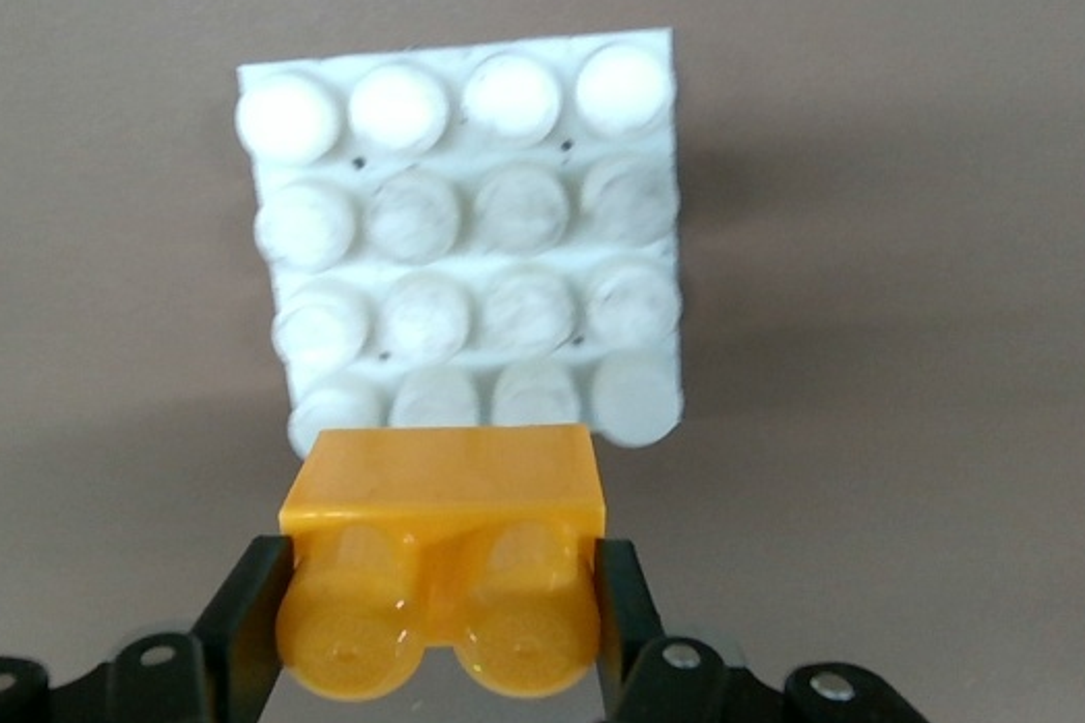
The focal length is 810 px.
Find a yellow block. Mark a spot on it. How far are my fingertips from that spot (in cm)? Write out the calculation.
Where the fingertips would meet: at (442, 577), depth: about 16.4 cm
Yellow block: at (440, 552), depth: about 15.2 cm
Forward = object depth - fingertip depth = 15.2 - 16.4 = -1.2 cm
Right of the fingertips: about 0.0 cm
Down from the fingertips: about -1.0 cm
Distance = sqrt(forward^2 + right^2 + down^2) = sqrt((-1.2)^2 + 0.0^2 + (-1.0)^2) = 1.6 cm
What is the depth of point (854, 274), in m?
0.261
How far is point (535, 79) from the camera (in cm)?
22.5
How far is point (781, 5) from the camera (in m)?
0.235
